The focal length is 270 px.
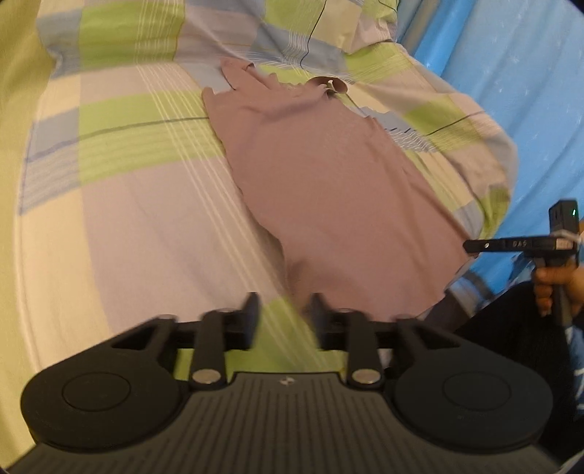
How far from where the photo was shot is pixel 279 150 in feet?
0.90

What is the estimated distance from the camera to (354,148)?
321mm

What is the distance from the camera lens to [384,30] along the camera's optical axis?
0.60m

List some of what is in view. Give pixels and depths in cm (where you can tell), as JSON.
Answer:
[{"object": "checked bedcover", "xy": [128, 204], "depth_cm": 17.4}, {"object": "mauve garment", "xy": [329, 182], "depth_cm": 25.6}, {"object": "thin dark cable", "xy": [308, 41]}]

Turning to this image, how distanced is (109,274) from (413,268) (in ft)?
0.78

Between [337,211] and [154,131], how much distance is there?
19.3 cm

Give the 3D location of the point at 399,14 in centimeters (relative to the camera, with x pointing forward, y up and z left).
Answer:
(60.2, 70.1, -36.3)

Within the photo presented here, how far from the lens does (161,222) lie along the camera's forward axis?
17.6cm

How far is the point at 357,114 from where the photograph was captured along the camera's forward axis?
0.45 m

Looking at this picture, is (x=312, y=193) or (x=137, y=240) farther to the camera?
(x=312, y=193)

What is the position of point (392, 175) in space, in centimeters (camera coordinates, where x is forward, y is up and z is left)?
(30.8, 7.0, -12.8)

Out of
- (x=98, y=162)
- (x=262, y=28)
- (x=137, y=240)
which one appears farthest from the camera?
(x=262, y=28)

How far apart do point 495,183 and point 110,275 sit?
0.71 meters

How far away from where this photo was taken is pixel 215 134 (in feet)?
0.86

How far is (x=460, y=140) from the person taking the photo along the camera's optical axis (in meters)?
0.54

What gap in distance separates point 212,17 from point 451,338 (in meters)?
0.51

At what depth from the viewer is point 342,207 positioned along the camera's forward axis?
240 mm

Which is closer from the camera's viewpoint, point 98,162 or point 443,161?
point 98,162
